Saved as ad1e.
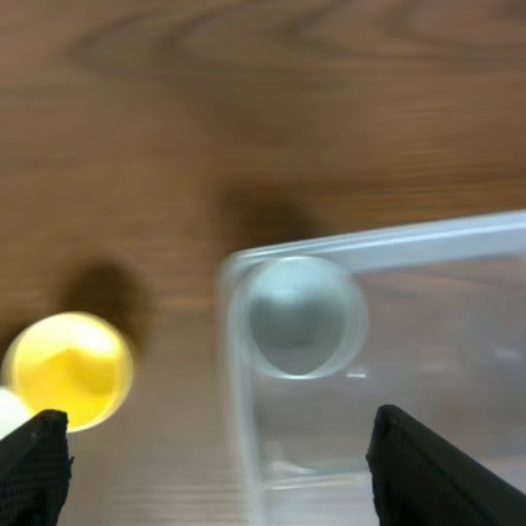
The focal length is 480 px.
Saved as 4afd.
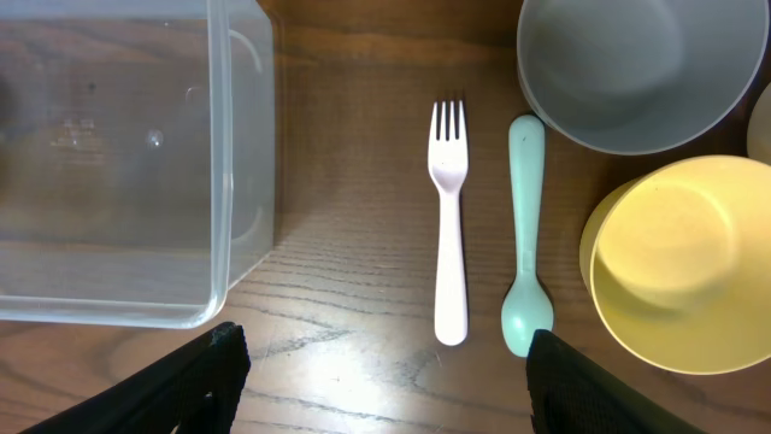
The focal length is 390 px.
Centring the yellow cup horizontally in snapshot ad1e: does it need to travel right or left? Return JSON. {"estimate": "right"}
